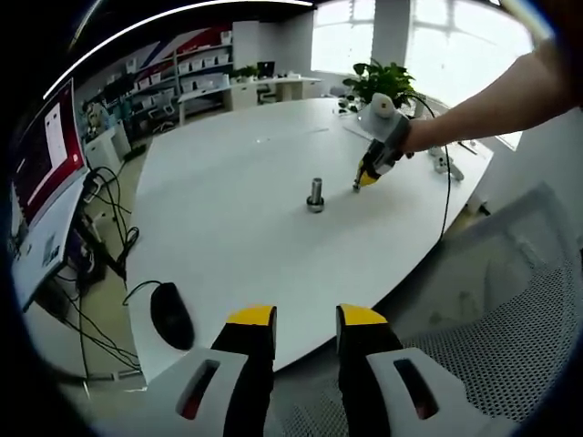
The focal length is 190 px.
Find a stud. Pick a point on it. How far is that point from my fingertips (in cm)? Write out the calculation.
Where the fingertips would meet: at (299, 295), depth ≈ 12.4 cm
Stud: at (315, 195), depth ≈ 35.9 cm
Forward = object depth - fingertip depth = 35.9 - 12.4 = 23.5 cm
Right of the fingertips ≈ 2.6 cm
Down from the fingertips ≈ -9.9 cm
Distance = sqrt(forward^2 + right^2 + down^2) = sqrt(23.5^2 + 2.6^2 + (-9.9)^2) = 25.6 cm
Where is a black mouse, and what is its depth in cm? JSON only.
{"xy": [171, 319], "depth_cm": 20.6}
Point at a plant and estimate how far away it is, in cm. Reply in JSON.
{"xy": [378, 85], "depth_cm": 75.6}
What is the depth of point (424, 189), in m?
0.462
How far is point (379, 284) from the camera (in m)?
0.277
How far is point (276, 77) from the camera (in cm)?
289.2
